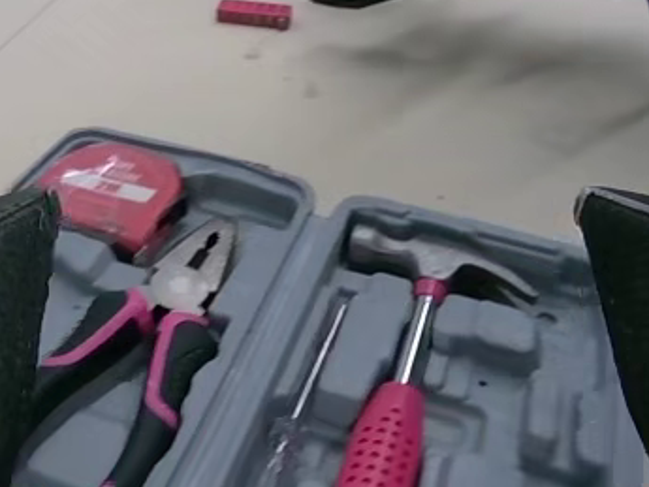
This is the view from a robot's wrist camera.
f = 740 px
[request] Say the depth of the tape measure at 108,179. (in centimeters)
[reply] Maybe 29.4 centimetres.
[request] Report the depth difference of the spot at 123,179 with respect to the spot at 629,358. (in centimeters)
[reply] It's 20.8 centimetres farther away.
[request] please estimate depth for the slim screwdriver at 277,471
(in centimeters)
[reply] Looks like 21.6 centimetres.
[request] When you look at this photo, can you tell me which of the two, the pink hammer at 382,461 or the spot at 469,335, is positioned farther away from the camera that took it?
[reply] That would be the spot at 469,335.
